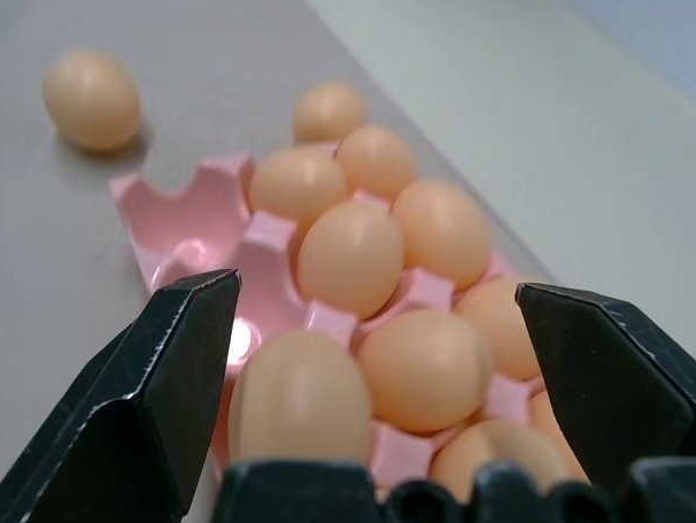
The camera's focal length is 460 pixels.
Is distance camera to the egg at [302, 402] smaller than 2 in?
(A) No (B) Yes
A
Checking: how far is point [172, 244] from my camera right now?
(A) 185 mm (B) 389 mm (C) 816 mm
A
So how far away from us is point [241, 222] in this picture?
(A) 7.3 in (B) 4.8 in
A
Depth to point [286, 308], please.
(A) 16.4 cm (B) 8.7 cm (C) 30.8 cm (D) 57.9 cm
A
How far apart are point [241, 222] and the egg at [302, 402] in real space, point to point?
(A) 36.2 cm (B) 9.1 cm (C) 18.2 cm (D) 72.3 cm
B
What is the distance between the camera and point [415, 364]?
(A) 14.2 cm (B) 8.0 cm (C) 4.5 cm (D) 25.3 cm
A
